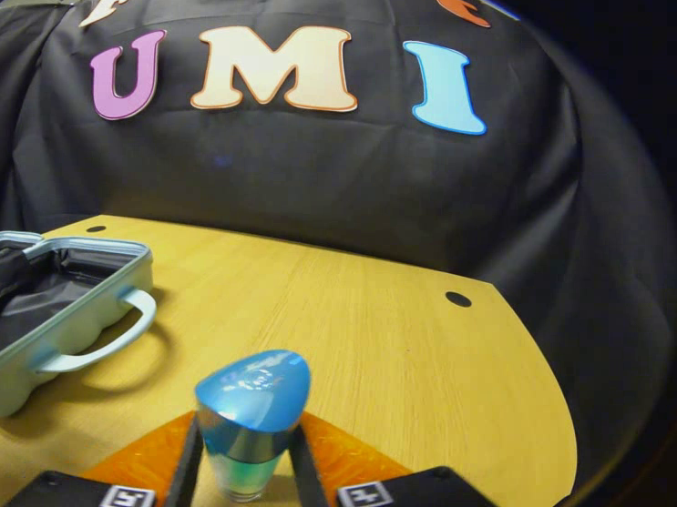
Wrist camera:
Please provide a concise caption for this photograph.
Robot gripper at work above a wooden table
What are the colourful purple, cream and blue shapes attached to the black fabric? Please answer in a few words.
Decorative capital letters
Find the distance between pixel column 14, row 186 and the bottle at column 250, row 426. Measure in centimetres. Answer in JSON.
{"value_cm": 122.6}
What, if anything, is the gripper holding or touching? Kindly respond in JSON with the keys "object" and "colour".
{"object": "small bottle-like container with a slanted top", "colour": "blue top with a translucent greenish lower part"}
